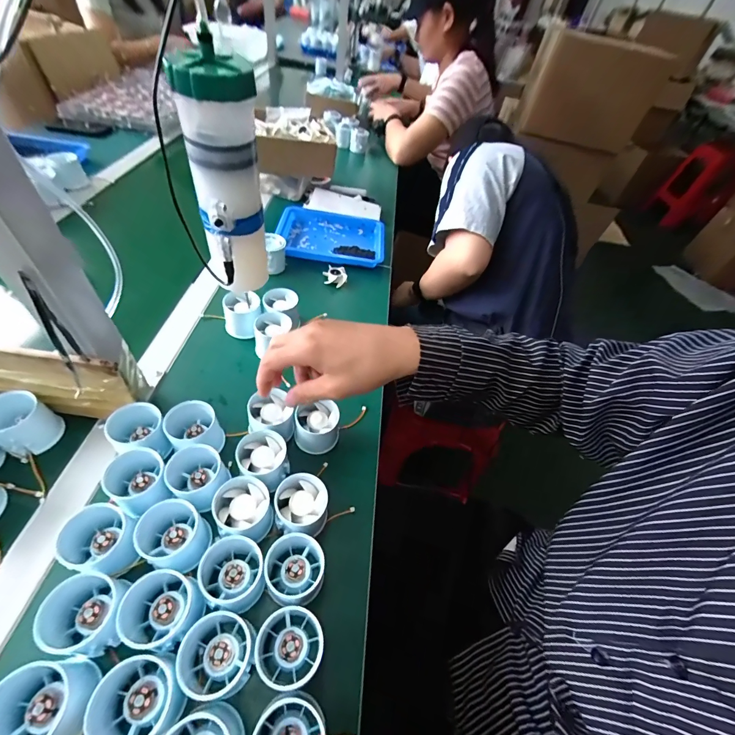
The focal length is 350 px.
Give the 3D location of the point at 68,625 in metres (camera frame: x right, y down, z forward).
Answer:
(-0.246, 0.213, 0.286)

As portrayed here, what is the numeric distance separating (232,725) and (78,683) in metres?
0.119

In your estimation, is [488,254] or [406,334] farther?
[488,254]

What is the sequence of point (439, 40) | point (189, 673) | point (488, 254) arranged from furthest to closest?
point (439, 40) > point (488, 254) > point (189, 673)

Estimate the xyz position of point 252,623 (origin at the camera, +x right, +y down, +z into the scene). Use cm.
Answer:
(-10.7, 23.7, 32.1)

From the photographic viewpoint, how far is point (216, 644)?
288 mm

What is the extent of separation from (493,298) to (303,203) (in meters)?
0.519

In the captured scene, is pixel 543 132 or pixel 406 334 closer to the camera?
pixel 406 334

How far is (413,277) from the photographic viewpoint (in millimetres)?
1549

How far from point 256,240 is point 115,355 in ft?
0.618

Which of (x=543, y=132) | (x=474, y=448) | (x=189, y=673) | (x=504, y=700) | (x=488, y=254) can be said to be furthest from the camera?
(x=543, y=132)

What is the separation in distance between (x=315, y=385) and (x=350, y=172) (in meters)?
1.051

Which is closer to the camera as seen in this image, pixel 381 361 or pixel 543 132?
pixel 381 361

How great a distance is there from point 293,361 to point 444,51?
1.500 m

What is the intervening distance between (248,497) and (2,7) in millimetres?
379

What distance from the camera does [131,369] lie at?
403mm

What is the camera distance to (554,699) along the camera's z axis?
330 millimetres

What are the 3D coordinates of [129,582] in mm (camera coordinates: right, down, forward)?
(-219, 197, 319)

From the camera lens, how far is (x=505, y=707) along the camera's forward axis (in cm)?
39.3

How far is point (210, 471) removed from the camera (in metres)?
0.376

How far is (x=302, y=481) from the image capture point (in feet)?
1.198

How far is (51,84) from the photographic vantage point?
1.014 m

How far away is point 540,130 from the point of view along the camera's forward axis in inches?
74.11
